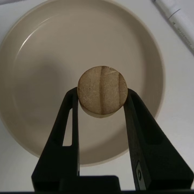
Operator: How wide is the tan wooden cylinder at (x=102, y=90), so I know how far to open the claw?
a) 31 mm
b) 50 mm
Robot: a
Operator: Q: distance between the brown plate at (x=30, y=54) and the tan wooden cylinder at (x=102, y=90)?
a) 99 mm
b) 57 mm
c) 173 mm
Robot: c
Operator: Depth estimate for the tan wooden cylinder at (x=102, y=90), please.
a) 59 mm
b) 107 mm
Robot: b
